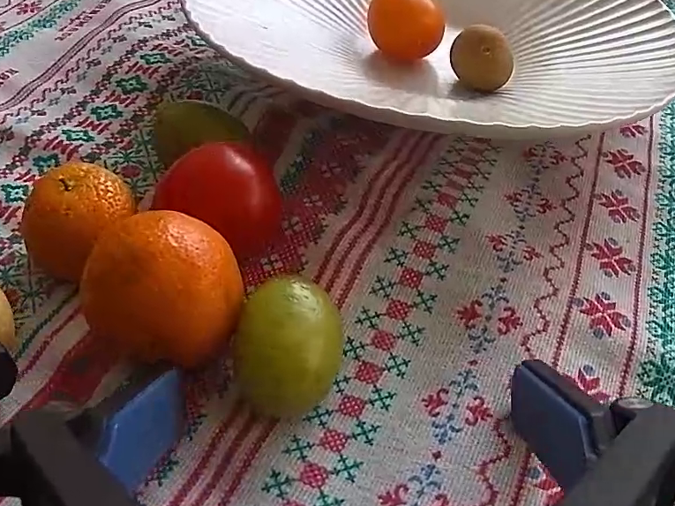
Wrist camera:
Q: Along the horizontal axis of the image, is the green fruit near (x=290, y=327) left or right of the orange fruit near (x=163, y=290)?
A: right
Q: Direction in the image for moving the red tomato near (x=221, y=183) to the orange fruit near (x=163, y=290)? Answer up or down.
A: down
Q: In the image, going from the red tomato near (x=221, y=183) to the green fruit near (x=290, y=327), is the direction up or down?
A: down
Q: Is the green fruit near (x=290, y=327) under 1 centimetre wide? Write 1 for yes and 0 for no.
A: 0
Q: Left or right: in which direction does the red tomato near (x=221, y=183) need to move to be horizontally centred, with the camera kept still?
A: right
